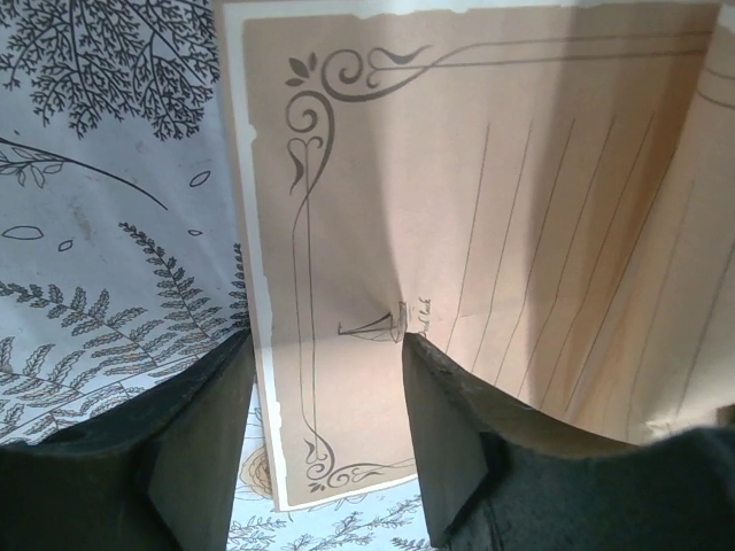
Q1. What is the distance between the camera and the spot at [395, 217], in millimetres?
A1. 133 mm

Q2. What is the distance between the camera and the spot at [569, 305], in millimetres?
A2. 165 mm

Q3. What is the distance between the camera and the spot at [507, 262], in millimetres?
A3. 150 mm

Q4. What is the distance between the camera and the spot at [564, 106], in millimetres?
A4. 127 mm

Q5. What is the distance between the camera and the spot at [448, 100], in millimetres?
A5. 119 mm

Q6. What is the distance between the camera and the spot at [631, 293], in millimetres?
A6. 165 mm

